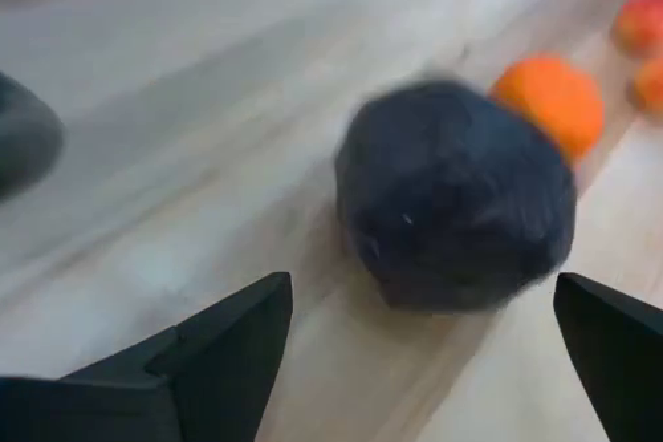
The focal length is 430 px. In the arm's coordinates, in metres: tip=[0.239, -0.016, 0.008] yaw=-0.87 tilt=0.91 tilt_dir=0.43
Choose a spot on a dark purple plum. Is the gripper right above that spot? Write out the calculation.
Dark purple plum: at (455, 191)
Going straight down, the gripper lands at: (432, 291)
Gap right in the picture ≈ -0.007 m (measured parallel to the ground, though from here the point appears right of the landing spot)
Gap up in the picture ≈ 0.011 m
Picture right, in the arm's axes = (cos(yaw), sin(yaw)) = (cos(-0.87), sin(-0.87)) = (0.645, -0.764)
Picture up, in the arm's axes = (-sin(yaw), cos(yaw)) = (0.764, 0.645)
Move = gap right × picture right + gap up × picture up = -0.007 × (0.645, -0.764) + 0.011 × (0.764, 0.645) = (0.004, 0.012) m
Target = tip + move = (0.239, -0.016) + (0.004, 0.012) = (0.243, -0.004) m
Length of the move = √(0.004² + 0.012²) = 0.013 m
Lined up (within 0.02 m)? 0.013 < 0.02, so yes
